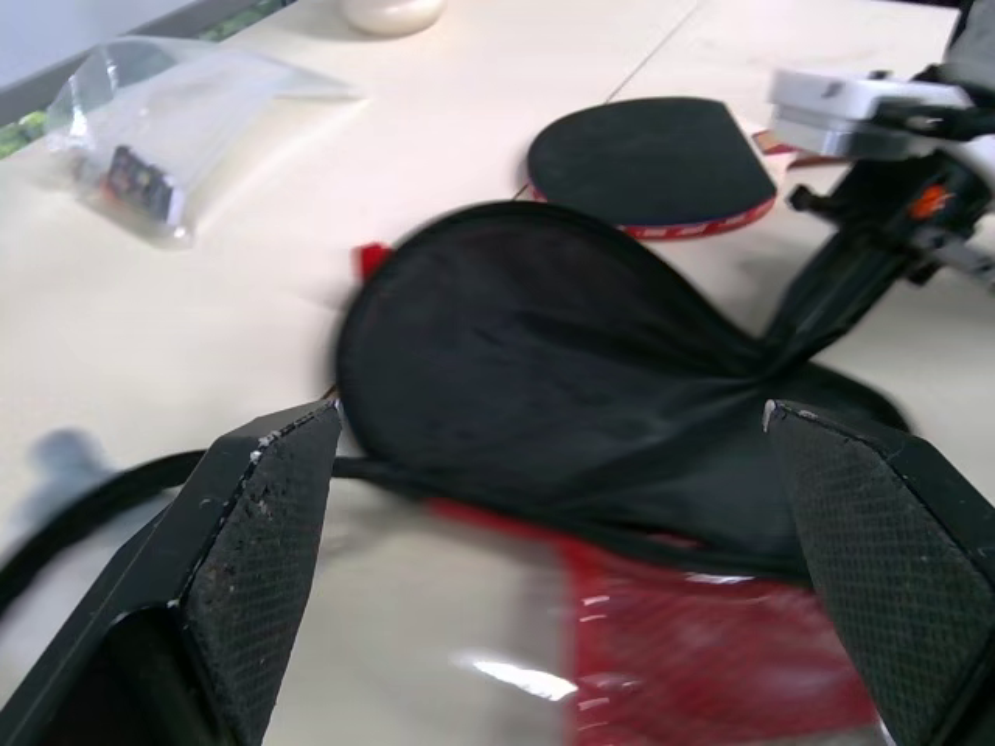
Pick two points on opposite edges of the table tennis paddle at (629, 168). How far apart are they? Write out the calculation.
Real size ≈ 16.1 cm
Opposite edges: (527, 168), (776, 168)
Size in the image = 776 - 527 = 249 px
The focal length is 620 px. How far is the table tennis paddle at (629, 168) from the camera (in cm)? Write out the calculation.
Distance = focal length * real size / size in the image = 620 * 16.1 / 249 = 40.1 cm
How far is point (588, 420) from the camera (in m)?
0.266
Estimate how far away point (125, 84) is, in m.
0.447
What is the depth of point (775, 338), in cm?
26.2
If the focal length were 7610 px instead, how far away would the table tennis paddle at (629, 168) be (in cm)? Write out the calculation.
Distance = focal length * real size / size in the image = 7610 * 16.1 / 249 = 492.1 cm
